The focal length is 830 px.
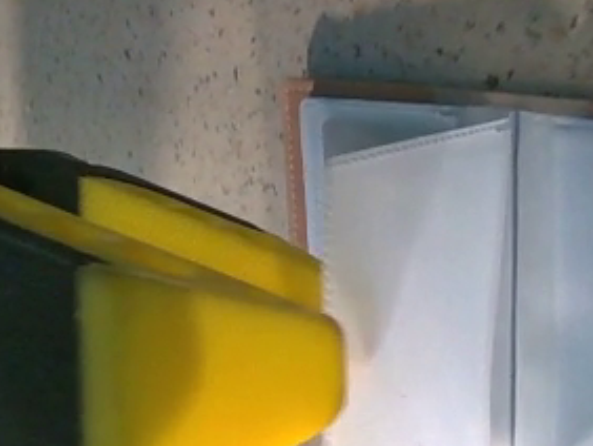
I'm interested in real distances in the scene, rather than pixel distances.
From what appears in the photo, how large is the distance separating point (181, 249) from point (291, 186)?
4.02 inches

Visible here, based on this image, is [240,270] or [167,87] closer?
[240,270]

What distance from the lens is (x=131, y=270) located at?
0.331 feet

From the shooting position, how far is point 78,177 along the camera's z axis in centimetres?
16.3

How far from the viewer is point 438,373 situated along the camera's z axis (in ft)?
0.561

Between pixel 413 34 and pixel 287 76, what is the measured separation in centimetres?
5.4

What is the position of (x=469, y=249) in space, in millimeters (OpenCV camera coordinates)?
(36, 5, 169)

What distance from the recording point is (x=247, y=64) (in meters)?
0.261

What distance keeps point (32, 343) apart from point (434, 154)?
0.276 feet

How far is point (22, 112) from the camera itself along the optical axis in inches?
16.59

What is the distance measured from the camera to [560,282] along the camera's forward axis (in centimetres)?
16.8

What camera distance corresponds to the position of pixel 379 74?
0.705 ft

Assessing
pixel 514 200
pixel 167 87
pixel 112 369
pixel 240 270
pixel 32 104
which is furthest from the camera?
pixel 32 104

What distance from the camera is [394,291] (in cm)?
15.5

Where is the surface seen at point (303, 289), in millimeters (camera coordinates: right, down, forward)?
(2, 12, 153)

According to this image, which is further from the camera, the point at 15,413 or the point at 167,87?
the point at 167,87

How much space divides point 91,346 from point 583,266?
4.12 inches

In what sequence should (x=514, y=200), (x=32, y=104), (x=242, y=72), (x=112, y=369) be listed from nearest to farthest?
(x=112, y=369)
(x=514, y=200)
(x=242, y=72)
(x=32, y=104)

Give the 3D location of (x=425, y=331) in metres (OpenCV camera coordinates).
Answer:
(0.026, 0.022, 0.165)

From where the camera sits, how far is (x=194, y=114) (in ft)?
0.956

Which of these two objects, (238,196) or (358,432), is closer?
(358,432)

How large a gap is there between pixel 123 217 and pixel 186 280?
0.187 ft

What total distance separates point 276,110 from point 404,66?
5.8 centimetres
